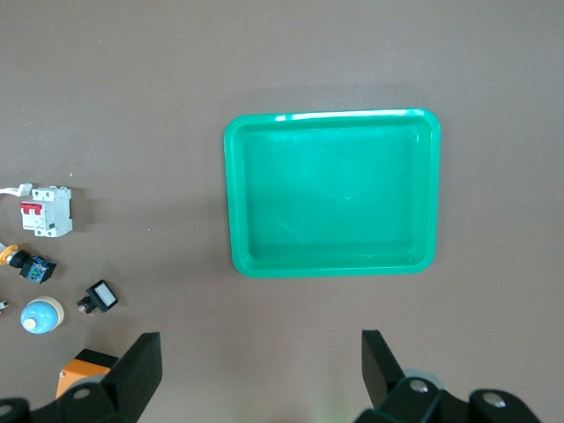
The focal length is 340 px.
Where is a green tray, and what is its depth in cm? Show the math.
Pixel: (333, 189)
Edge pixels: (227, 197), (437, 190)
Apparent size = sqrt((437 - 227)**2 + (197 - 190)**2) = 210 px
True size ~ 33.3 cm
Depth = focal length * true size / apparent size = 340 * 33.3 / 210 = 53.9 cm
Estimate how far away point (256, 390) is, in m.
0.642
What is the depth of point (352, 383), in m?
0.633
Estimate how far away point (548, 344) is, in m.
0.604
